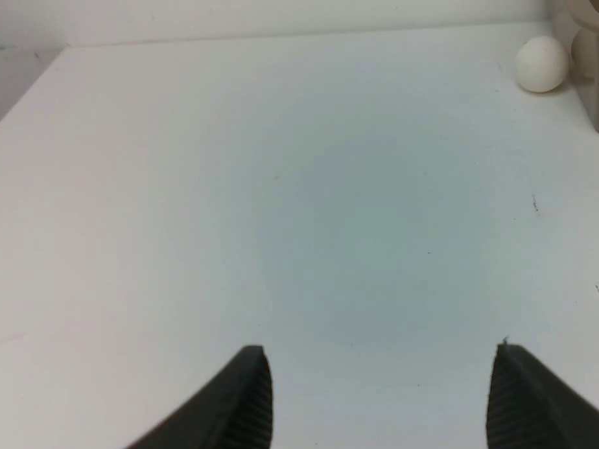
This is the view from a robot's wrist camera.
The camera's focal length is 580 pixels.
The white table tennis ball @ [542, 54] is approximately 3.8 cm in width.
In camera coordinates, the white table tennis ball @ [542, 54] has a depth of 42.8 cm.
